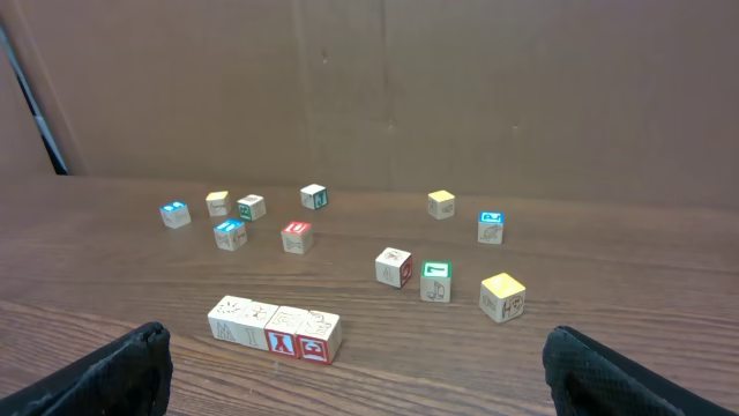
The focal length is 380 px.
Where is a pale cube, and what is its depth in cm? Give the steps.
Pixel: (501, 289)
Opposite edges: (502, 274), (502, 322)
Apparent span = 322 - 274 = 48 px
True span ≈ 4.5 cm
Distance from the camera = focal length * true span / apparent span = 380 * 4.5 / 48 = 35.6 cm
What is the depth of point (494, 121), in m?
0.553
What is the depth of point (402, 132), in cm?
60.2
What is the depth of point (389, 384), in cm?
29.8
